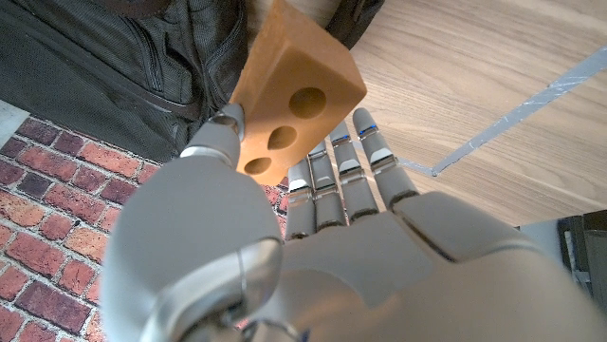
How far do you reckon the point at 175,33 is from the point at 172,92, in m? About 0.074 m
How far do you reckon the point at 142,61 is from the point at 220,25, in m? About 0.100 m
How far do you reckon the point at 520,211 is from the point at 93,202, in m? About 1.021 m
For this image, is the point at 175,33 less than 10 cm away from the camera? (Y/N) N
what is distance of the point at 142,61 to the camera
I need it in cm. About 22.5 cm
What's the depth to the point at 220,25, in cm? About 19.5 cm
